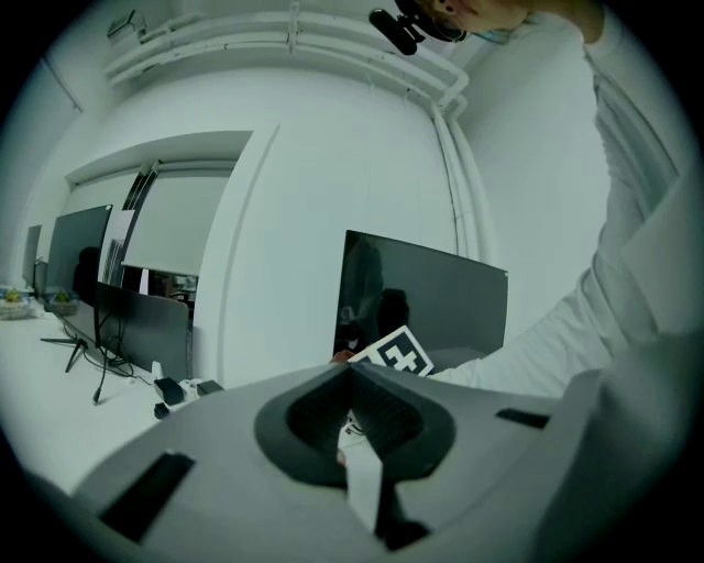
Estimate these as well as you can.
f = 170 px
Please determine how far apart the spot at (x=274, y=293) and the spot at (x=498, y=309) are. Measure in centimeters. Just the number.

77.1

Say the depth of the spot at (x=397, y=180). Measure in centimeters. Just the number.

72.7

Quick one: depth of the spot at (x=424, y=206)? Measure in centimeters. Just the number.

75.1

What's the camera depth reading for the spot at (x=433, y=298)? Measure in centimeters. Just the number.

39.0

